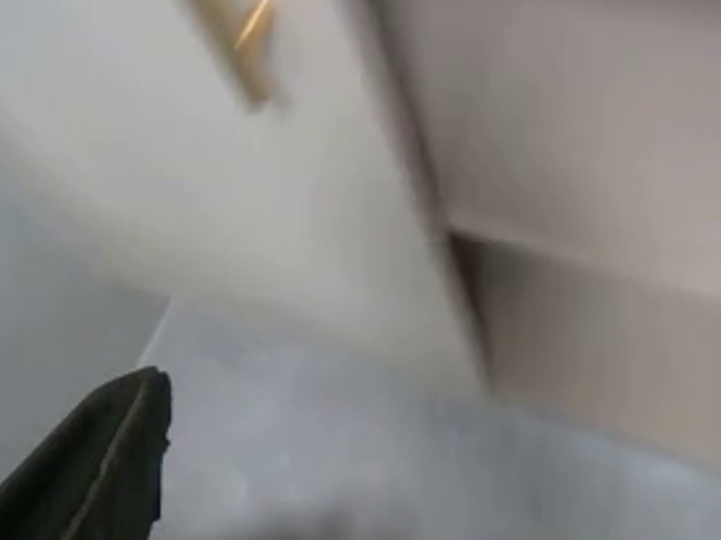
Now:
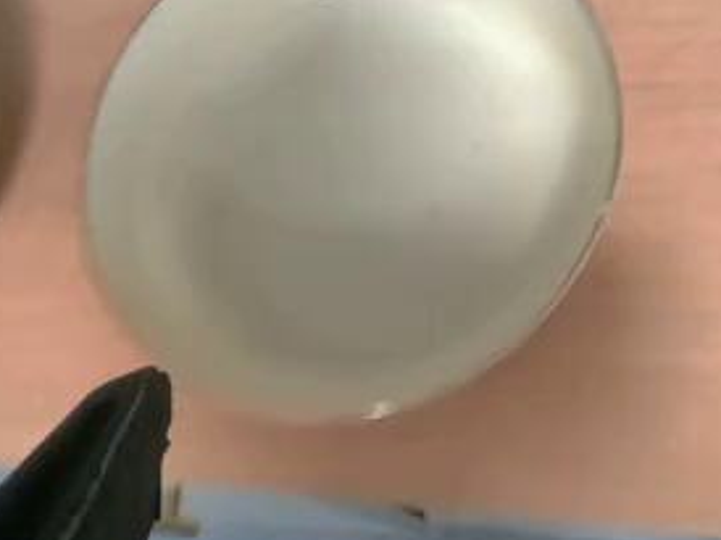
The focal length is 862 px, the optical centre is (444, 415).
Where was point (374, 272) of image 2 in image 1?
out of view
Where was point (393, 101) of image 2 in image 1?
out of view
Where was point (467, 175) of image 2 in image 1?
out of view
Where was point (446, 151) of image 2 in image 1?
out of view
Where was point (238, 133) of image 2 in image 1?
out of view
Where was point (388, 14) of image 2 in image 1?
out of view
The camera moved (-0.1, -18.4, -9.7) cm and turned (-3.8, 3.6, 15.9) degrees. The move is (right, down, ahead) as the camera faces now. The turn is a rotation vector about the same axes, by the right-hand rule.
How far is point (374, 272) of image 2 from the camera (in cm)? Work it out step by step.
In image 1: out of view, so can't triangulate
Depth by eye ~ 24.5 cm
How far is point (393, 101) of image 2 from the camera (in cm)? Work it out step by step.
In image 1: out of view, so can't triangulate
Depth by eye ~ 26.0 cm
